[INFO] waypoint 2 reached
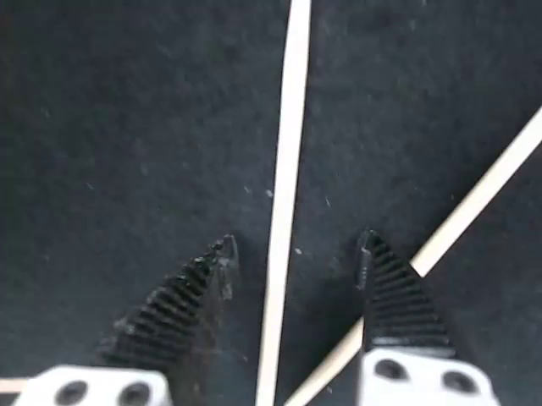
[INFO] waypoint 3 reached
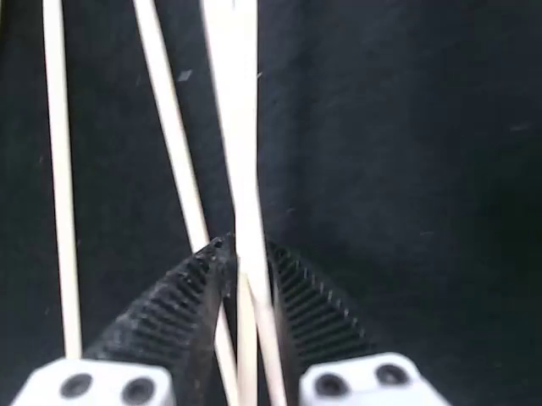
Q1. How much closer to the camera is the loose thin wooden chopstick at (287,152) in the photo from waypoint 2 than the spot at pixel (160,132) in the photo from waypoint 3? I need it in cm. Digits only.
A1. 2.5

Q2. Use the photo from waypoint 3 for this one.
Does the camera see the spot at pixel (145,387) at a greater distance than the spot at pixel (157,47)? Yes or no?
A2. No.

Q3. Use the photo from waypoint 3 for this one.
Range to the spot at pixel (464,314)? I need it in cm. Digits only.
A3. 15.5

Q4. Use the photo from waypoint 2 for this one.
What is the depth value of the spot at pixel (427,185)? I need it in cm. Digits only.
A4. 12.5

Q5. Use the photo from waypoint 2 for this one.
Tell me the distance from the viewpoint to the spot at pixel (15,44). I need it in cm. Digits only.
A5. 10.4

